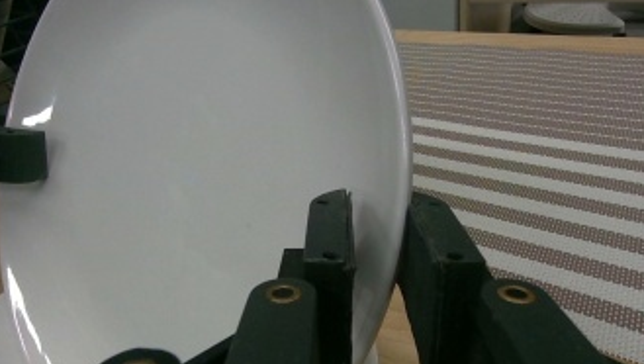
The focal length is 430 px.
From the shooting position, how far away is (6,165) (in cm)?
18.5

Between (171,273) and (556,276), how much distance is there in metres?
0.167

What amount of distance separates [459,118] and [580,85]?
0.338ft

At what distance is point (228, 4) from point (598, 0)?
4.706ft

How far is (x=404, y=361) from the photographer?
0.171m

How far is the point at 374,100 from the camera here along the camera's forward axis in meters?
0.101

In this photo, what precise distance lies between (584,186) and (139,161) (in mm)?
230

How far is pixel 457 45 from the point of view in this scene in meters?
0.431

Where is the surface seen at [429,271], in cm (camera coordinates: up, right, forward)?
(-1.5, 1.9, 7.3)

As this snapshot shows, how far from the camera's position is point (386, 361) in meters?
0.173

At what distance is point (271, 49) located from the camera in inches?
5.61

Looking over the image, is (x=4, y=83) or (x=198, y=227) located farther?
(x=4, y=83)

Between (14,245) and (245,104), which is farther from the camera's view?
(14,245)

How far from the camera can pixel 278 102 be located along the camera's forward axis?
13.8 cm

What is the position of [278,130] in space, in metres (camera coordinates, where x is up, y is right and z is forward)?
(0.016, -0.014, 0.137)

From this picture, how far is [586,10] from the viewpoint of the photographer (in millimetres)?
1699

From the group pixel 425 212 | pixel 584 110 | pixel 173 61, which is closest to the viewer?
pixel 425 212

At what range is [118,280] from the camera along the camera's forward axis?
168 millimetres

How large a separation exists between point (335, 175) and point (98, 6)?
138 mm

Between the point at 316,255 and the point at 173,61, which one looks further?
the point at 173,61

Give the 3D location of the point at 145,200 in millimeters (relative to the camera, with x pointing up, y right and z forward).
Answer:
(-8, -70, 173)

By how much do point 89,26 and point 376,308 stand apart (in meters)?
0.174

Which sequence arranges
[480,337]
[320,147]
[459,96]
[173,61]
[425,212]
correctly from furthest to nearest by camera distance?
[459,96], [173,61], [320,147], [425,212], [480,337]
